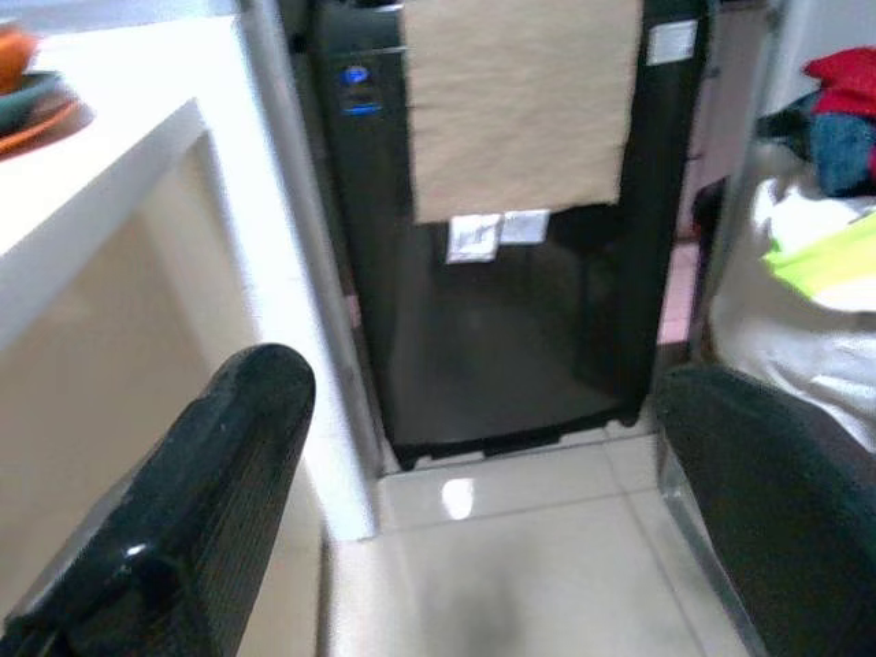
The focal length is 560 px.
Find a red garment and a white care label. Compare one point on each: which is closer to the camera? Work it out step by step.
Red garment: at (846, 74), depth ≈ 51.4 cm
White care label: at (524, 226), depth ≈ 81.1 cm
Depths: 51.4 < 81.1
Closer: red garment
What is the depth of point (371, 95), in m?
0.69
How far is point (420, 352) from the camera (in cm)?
95.9
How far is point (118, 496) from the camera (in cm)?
6.1
